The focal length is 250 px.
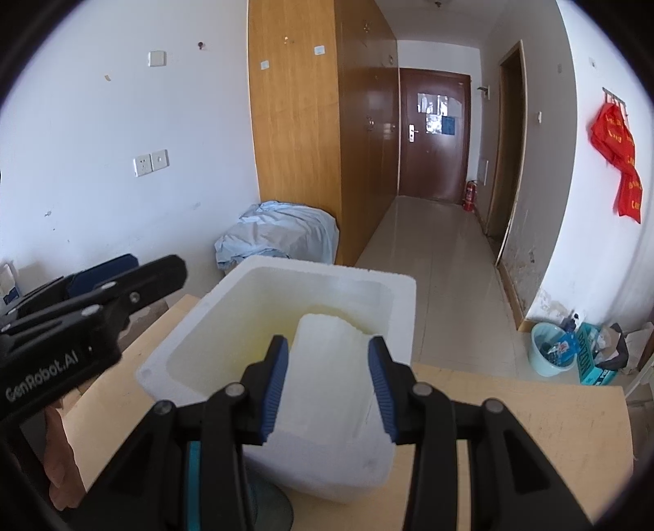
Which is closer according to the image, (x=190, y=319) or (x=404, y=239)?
(x=190, y=319)

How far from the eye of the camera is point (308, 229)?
133.0 centimetres

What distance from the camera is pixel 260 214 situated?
4.988 ft

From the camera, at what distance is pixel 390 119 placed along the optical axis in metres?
2.388

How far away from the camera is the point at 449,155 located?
298.5 cm

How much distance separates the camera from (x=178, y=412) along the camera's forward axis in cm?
6.7

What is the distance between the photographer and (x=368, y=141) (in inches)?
68.34

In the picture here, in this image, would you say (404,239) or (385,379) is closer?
(385,379)

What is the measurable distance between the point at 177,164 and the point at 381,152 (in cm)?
193.9

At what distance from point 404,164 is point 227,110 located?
114.25 inches

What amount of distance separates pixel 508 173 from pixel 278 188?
2.274 m

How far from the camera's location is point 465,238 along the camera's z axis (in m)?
2.376

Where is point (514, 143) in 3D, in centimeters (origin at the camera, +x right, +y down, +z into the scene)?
(186.3, -135.3, 170.5)

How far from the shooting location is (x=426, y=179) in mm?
3325

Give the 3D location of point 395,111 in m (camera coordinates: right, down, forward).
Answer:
(0.862, -2.137, 2.602)

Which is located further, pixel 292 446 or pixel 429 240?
pixel 429 240

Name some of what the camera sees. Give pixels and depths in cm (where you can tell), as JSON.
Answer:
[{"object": "red banners", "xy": [617, 159]}, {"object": "open white foam box", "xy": [196, 347], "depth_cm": 17.8}, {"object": "pale wooden table", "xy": [531, 429]}]

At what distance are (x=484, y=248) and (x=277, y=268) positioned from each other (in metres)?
2.558
